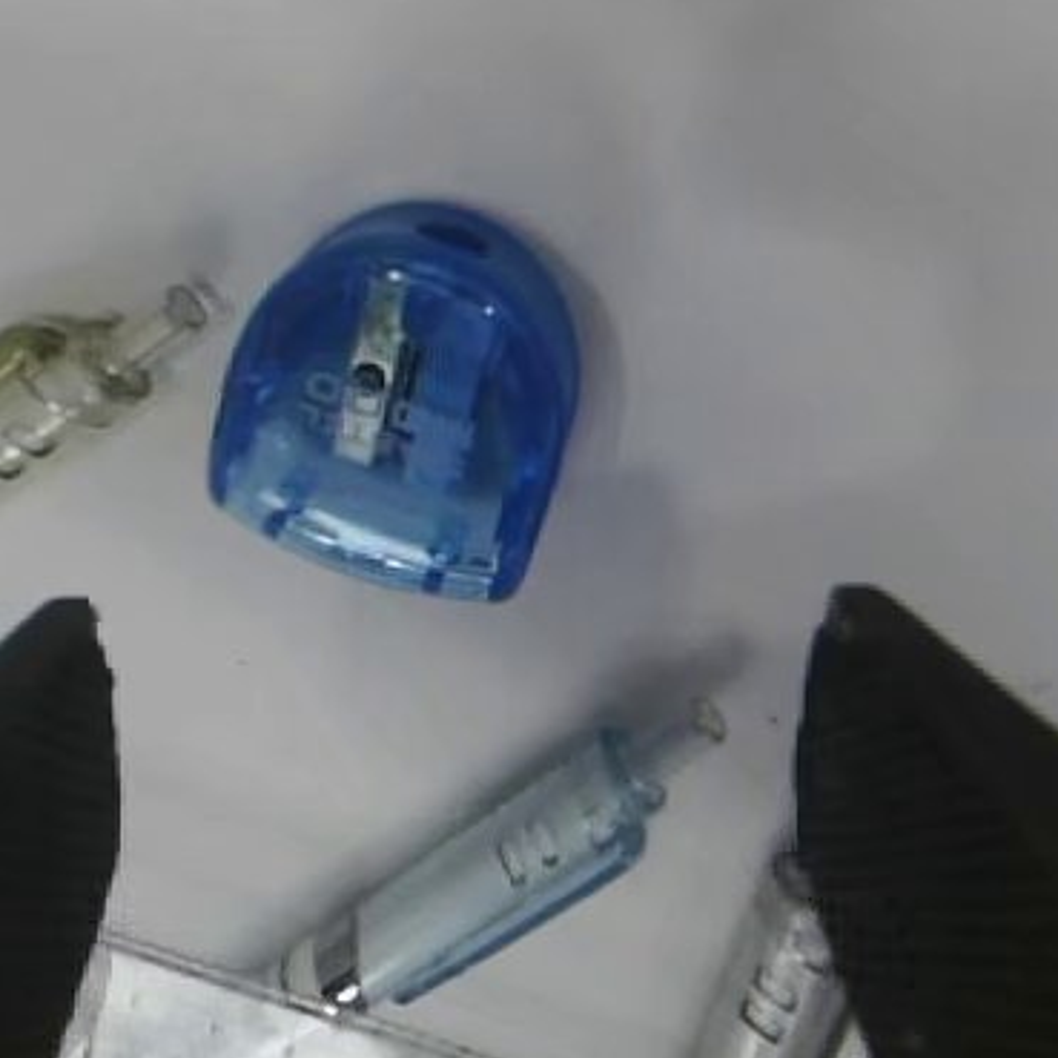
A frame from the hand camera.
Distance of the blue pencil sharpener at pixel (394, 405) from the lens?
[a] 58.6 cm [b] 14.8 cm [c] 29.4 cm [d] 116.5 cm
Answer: b
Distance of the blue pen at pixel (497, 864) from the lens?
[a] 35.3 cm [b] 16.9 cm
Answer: b
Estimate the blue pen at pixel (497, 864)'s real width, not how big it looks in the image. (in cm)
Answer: 1.6 cm
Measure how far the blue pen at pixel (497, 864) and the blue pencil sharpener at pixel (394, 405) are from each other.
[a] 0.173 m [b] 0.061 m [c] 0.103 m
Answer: b
